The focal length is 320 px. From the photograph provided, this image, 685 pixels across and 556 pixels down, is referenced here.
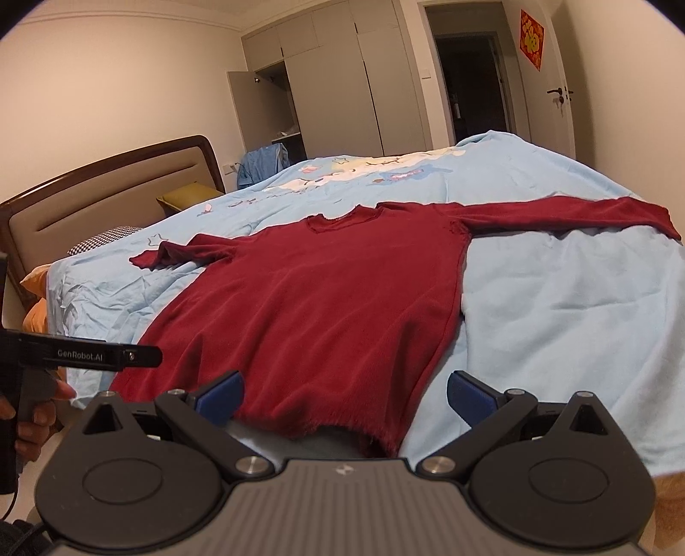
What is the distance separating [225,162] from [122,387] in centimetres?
286.0

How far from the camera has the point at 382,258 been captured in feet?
1.357

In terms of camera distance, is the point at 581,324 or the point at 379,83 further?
the point at 379,83

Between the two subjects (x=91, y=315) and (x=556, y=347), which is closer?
(x=556, y=347)

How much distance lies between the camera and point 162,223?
3.572 feet

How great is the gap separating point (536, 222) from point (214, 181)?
2411 millimetres

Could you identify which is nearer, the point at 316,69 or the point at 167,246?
the point at 167,246

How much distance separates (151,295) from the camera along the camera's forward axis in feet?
1.562

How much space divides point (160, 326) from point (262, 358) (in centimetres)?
20.4

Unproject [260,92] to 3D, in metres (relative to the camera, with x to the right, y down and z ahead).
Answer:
(-0.945, -2.303, 2.919)

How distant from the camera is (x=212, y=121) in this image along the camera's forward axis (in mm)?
2438

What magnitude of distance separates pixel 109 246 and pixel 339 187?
82.3 cm

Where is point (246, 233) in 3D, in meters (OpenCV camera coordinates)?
(-0.241, -0.158, 0.741)

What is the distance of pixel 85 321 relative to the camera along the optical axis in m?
0.423

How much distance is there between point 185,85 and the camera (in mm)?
2064

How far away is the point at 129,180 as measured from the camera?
5.189 ft

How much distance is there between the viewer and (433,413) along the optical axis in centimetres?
20.7

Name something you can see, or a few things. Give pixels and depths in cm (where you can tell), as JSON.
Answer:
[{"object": "red decoration", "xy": [531, 41]}, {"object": "dark doorway", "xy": [475, 81], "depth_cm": 320.6}, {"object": "blue garment", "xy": [261, 164], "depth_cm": 274.7}, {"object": "padded headboard", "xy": [107, 197], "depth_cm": 144.4}]
